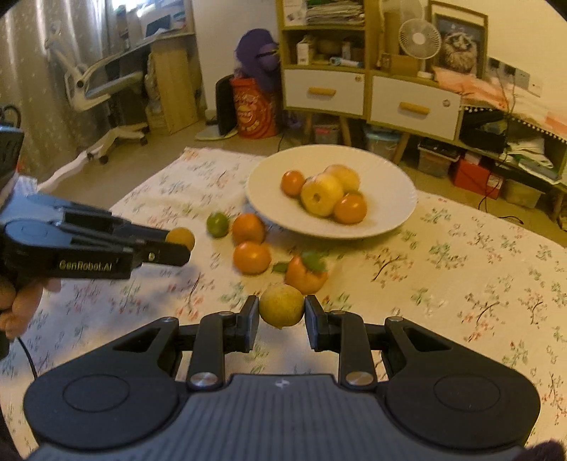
> Which statement about distance from the camera is false: the smooth orange fruit at (251, 256) is nearer or the similar yellowish fruit at (282, 307) is nearer?
The smooth orange fruit is nearer
> A card covers exactly one half of the image, left or right. Which half must it be if the part of the white plate at (388, 191) is hidden?
Right
> Suppose another picture is butted against this photo's right edge. Is the white plate at (388, 191) nearer that shared border than the opposite edge?
Yes
